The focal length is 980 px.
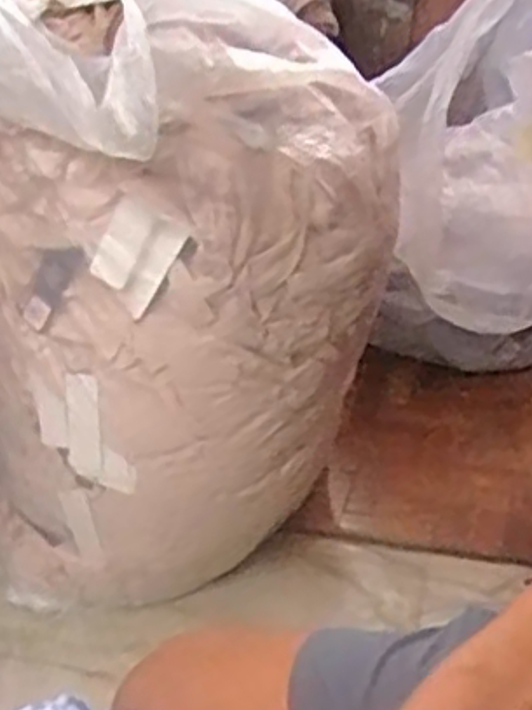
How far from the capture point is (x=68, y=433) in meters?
1.172

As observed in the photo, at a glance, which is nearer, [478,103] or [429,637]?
[429,637]

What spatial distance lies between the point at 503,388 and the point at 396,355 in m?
0.182

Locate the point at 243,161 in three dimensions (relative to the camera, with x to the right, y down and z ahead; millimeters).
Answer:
(-23, -200, 1009)

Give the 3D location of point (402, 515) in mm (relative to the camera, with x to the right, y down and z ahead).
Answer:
(194, 228, 1407)

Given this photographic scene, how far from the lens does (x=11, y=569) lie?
4.351 feet

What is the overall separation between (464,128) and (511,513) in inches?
23.39

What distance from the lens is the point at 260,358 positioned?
1071 millimetres

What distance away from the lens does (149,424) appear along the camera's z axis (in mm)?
1101

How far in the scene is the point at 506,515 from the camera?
55.27 inches

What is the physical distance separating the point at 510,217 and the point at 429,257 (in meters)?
0.155

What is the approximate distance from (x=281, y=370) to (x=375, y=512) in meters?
0.409

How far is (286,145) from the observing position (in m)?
0.991

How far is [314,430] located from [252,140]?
1.226 feet

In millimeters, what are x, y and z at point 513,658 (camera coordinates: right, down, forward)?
(92, 113, 370)

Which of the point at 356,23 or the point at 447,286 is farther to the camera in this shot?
the point at 356,23

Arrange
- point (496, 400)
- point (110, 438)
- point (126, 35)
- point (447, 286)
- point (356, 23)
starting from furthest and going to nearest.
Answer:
1. point (356, 23)
2. point (496, 400)
3. point (447, 286)
4. point (110, 438)
5. point (126, 35)

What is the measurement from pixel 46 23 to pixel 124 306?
32.3cm

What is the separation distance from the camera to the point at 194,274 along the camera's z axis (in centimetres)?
103.8

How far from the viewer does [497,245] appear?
140.5cm

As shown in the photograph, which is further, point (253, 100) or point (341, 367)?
point (341, 367)

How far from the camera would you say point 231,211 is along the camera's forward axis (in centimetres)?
100.1

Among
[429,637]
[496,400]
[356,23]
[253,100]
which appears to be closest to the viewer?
[429,637]
